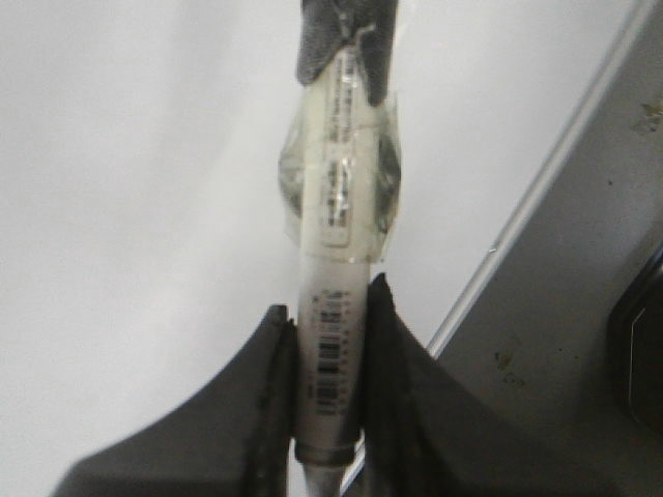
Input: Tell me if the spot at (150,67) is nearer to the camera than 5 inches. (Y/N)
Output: N
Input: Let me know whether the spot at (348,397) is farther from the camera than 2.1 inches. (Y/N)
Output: Y
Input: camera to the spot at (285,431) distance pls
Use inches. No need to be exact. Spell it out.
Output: Four inches
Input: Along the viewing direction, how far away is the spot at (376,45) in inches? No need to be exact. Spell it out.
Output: Four inches
